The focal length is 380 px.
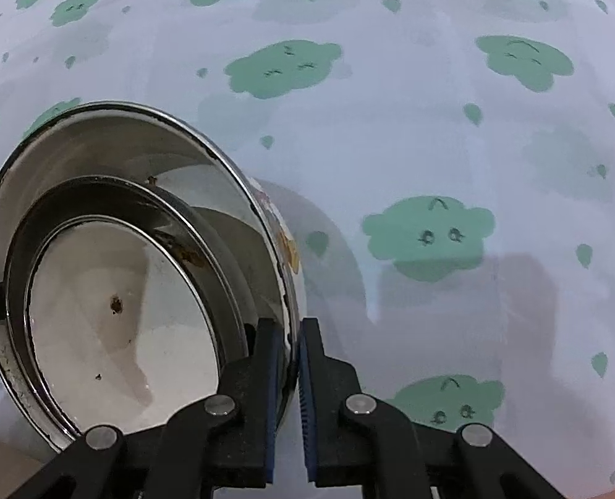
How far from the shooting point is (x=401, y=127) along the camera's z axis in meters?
0.197

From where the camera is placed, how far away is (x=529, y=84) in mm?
188

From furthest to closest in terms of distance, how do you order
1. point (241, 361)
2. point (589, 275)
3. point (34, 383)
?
point (589, 275) > point (34, 383) > point (241, 361)

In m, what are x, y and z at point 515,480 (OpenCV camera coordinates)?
(0.040, 0.044, 0.054)

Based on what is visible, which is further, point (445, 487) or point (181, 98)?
point (181, 98)

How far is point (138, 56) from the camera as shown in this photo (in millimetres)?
233

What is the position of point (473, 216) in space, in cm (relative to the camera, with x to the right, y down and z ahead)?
(8.7, -1.6, 18.5)

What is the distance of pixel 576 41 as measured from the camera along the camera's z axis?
185 millimetres

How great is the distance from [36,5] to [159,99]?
0.866 ft

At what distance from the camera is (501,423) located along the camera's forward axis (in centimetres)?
16.6

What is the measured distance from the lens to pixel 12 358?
0.445ft

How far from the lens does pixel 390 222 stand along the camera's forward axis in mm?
191

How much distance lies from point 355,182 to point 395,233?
0.034 metres

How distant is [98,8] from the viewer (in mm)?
248

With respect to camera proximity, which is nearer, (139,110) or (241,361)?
(241,361)

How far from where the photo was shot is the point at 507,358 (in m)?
0.171

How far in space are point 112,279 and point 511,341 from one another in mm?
198

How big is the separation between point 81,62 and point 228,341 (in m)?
0.272

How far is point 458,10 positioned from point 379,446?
0.252 meters

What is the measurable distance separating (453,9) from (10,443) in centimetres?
44.8

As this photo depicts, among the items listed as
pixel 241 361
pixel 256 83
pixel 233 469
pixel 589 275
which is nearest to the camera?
pixel 233 469

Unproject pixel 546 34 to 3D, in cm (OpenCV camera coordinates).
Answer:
(16.6, -14.2, 18.9)
